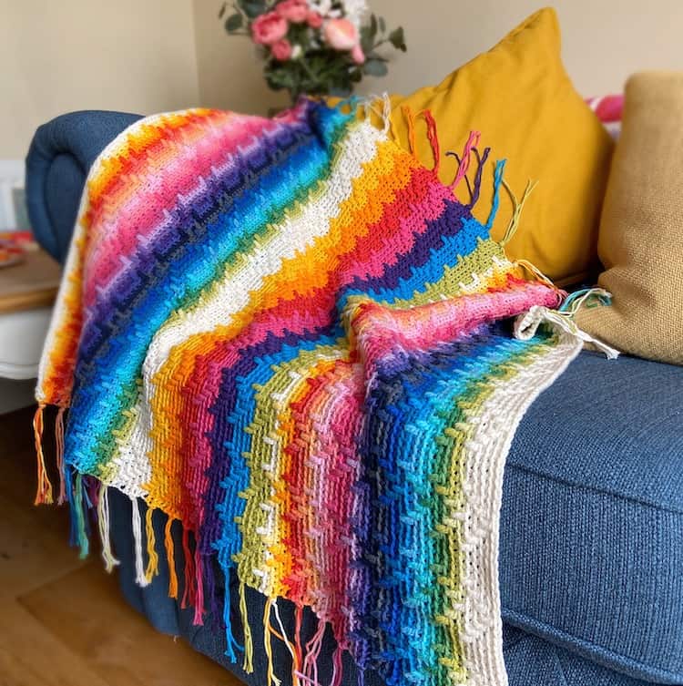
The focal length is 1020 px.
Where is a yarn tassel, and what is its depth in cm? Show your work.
Location: (40, 457)
Endpoints: (38, 405), (44, 504)
Size in the image = sqrt((44 - 38)^2 + (504 - 405)^2) = 99 px
True size: about 14.2 cm
Depth = focal length * true size / size in the image = 1020 * 14.2 / 99 = 146.3 cm
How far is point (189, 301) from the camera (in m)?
1.398
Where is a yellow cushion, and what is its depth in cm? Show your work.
Location: (528, 143)
Endpoints: (482, 56), (588, 277)
Size in the image = sqrt((588 - 482)^2 + (277 - 56)^2) = 245 px
True size: about 37.9 cm
Depth = focal length * true size / size in the image = 1020 * 37.9 / 245 = 157.8 cm
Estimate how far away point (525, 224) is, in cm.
154.6
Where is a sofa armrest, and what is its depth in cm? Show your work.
Location: (66, 170)
Endpoints: (36, 240), (91, 110)
Size in the image = sqrt((91 - 36)^2 + (240 - 110)^2) = 141 px
True size: about 20.8 cm
Depth = focal length * true size / size in the image = 1020 * 20.8 / 141 = 150.5 cm
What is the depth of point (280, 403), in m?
1.232
